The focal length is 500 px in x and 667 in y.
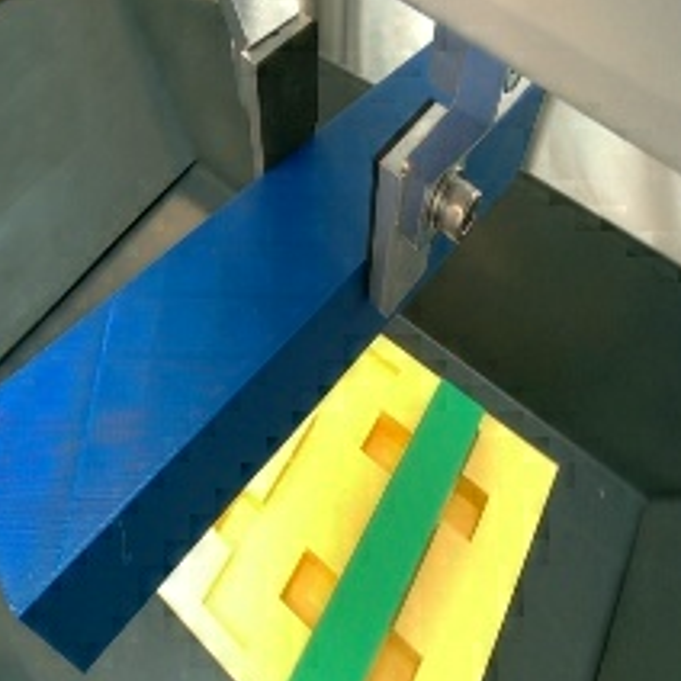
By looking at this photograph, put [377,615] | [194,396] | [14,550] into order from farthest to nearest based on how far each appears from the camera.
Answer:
[377,615] > [194,396] > [14,550]

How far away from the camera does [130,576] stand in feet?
0.353

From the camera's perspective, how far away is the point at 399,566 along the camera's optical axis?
12.93 inches

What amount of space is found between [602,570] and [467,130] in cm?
38.7

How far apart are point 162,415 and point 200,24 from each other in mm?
467

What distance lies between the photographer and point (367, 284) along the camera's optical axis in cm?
14.4

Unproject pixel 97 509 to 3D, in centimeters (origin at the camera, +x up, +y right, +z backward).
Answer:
(-2.5, -4.8, -9.7)

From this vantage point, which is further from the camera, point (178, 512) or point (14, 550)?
point (178, 512)

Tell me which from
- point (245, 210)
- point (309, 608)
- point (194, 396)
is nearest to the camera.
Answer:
point (194, 396)

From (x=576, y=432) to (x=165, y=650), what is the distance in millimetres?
371

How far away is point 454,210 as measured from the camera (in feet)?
0.401

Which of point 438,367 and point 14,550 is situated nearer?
point 14,550

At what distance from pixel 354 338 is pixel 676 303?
1.027 ft

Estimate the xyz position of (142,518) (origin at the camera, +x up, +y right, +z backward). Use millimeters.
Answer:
(-28, -42, -103)

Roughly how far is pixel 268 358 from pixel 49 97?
1.659ft

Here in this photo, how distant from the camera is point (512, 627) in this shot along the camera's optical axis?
395 mm

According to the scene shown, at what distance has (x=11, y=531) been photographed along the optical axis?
0.305 ft

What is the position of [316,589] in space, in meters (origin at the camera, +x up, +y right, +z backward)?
(-0.134, -0.018, -0.360)

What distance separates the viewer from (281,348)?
121 mm

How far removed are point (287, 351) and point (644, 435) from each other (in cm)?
39.8

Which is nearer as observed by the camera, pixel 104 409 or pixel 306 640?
pixel 104 409

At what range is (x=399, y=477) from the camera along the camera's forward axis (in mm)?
355

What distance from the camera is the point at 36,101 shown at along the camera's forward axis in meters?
0.485
